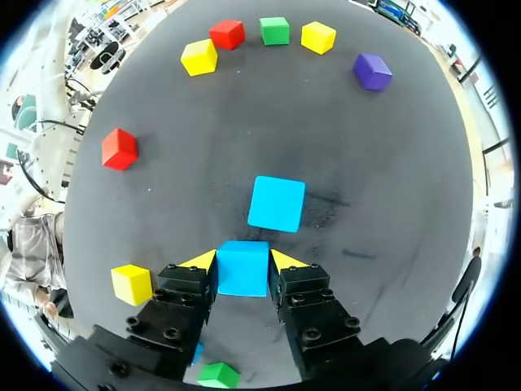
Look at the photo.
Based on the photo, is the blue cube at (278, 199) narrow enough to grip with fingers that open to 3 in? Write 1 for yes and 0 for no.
1
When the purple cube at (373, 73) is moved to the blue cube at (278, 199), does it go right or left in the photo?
left
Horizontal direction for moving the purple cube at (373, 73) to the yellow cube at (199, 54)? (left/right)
left
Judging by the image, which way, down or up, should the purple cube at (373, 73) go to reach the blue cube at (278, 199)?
down
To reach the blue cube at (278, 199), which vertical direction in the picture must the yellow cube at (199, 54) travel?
down
